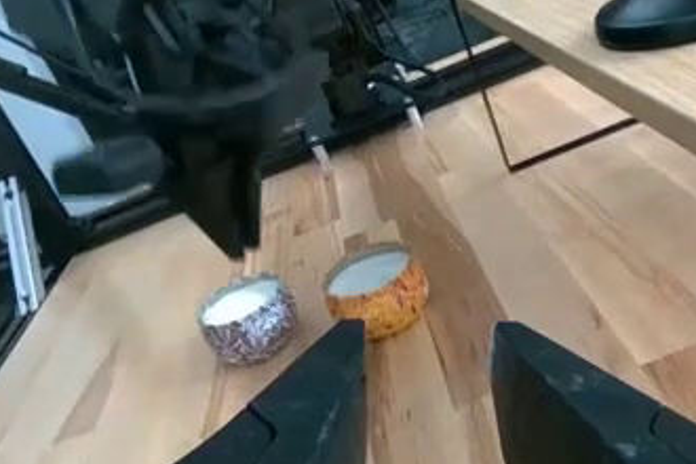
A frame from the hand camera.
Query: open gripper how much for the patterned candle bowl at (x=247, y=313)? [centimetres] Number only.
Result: 5.8
